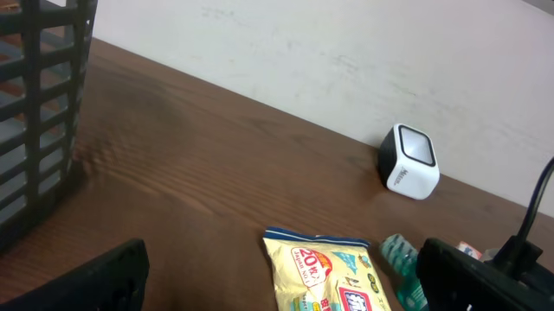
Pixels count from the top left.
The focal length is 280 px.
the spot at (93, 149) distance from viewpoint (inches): 12.8
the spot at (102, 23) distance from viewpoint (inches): 21.7
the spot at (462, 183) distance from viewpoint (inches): 25.8
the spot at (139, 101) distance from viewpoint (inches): 17.3
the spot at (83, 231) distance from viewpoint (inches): 9.7
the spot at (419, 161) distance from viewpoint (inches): 19.0
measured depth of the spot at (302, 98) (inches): 23.5
